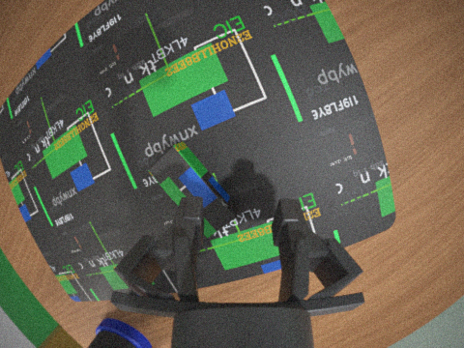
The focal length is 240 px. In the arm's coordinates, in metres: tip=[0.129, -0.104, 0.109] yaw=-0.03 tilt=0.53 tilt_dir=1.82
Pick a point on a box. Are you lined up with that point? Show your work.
Box: pixel (194, 181)
Spot straight below the gripper: (247, 181)
Offset right in the picture ≈ -0.038 m
Offset up in the picture ≈ 0.004 m
Picture right, in the arm's axes = (cos(yaw), sin(yaw)) = (cos(-0.03), sin(-0.03)) = (1.000, -0.030)
Picture up, in the arm's axes = (-sin(yaw), cos(yaw)) = (0.030, 1.000)
Move = offset right × picture right + offset up × picture up = -0.038 × (1.000, -0.030) + 0.004 × (0.030, 1.000) = (-0.038, 0.005) m
Goal = tip + move = (0.129, -0.104) + (-0.038, 0.005) = (0.091, -0.099) m
Distance to move = √((-0.038)² + 0.005²) = 0.038 m
Lined up (within 0.02 m)? 0.038 ≥ 0.02, so no
